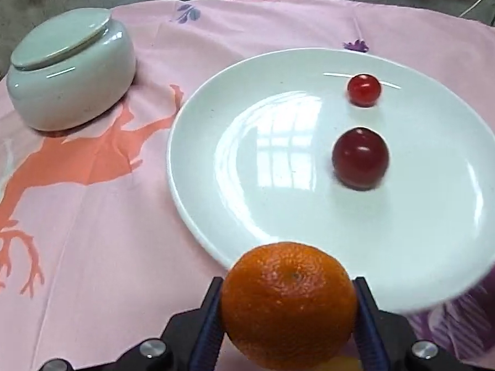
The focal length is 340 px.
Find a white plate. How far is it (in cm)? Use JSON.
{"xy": [265, 207], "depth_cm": 22.4}
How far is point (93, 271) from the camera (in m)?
0.188
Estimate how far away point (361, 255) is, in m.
0.207
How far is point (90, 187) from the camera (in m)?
0.228
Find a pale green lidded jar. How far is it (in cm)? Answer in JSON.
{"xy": [72, 74], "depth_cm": 23.1}
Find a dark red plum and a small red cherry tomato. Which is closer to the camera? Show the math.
Dark red plum: pixel (360, 158), depth ≈ 21.8 cm
Small red cherry tomato: pixel (363, 89), depth ≈ 28.3 cm
Comparison: 21.8 < 28.3
Closer: dark red plum
